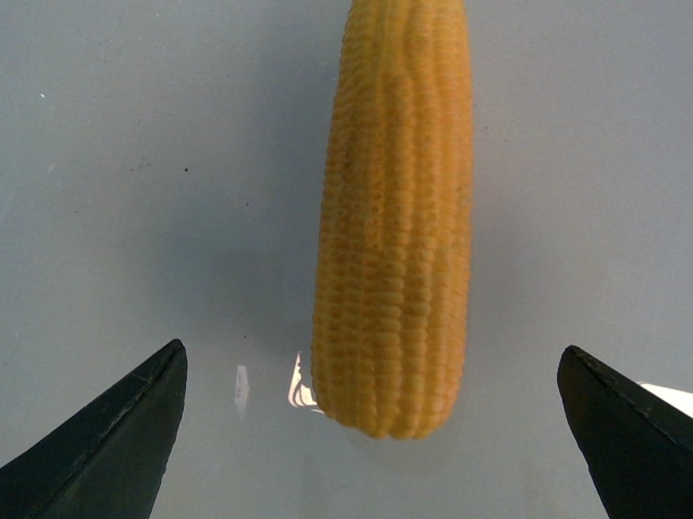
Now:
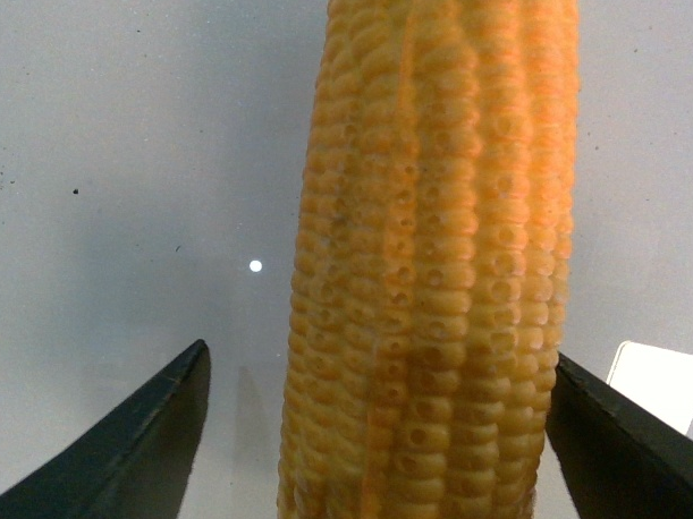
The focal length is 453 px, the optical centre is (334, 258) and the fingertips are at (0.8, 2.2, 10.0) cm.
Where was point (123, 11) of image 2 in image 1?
[210, 28]
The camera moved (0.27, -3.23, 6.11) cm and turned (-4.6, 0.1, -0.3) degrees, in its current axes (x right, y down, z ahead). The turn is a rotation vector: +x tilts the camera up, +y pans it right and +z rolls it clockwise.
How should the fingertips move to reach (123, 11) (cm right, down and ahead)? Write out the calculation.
Match in image 1: (210, 28)
Lens distortion: small
Corrected for the turn = (210, 28) rotated by (4.6, -0.1, 0.3) degrees = (205, -21)
Shift in x = 205 − 123 = 82 px
Pixels from centre = 205 − 334 = -129 px
Depth = (focal length × move right − pixels from centre × move ahead) / shift = (453 × 0.27 − (-129) × 6.11) / 82 = (122.31 − (-788.19)) / 82 = 910.5 / 82 = 11.1 cm
Right of the camera = (x − centre x) × depth / focal length = (123 − 334) × 11.1 / 453 = -5.2 cm
Down from the camera = (y − centre y) × depth / focal length = (11 − 258) × 11.1 / 453 = -6.1 cm
Offset = (right, down, depth) − fingertips = (-5.2, -6.1, 11.1) − (0.8, 2.2, 10.0) = (-6.0, -8.3, 1.1) cm
Between the fingers? no
